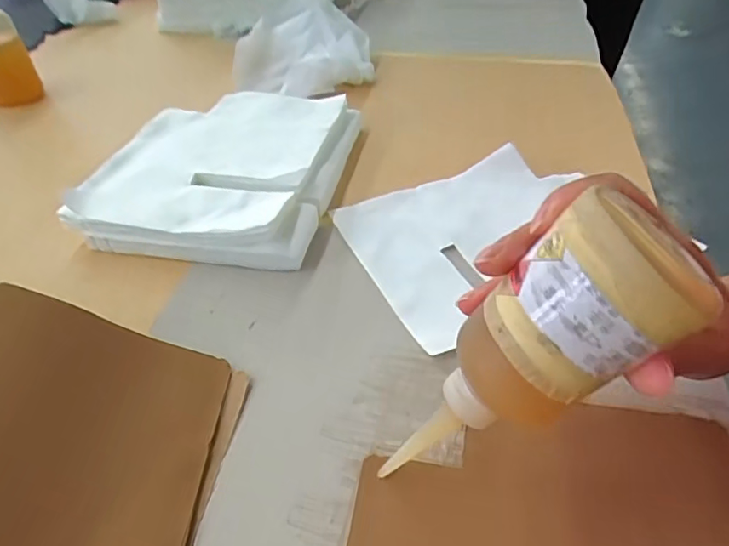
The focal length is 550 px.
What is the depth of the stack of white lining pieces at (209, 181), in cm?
50.5
